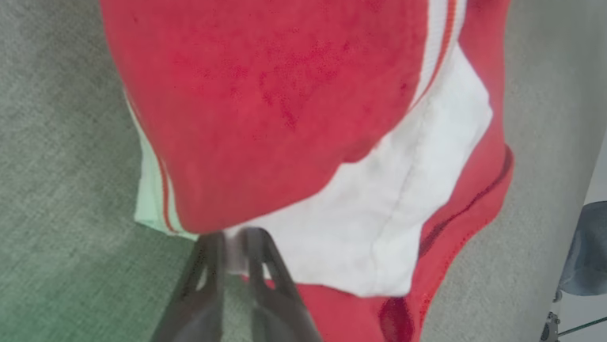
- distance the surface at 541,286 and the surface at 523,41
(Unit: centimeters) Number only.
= 14.5
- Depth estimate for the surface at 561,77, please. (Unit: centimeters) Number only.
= 27.5
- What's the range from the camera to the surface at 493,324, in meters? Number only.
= 0.213
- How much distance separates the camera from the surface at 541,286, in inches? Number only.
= 9.7
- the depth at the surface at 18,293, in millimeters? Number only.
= 96
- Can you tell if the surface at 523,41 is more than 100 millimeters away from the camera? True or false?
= true
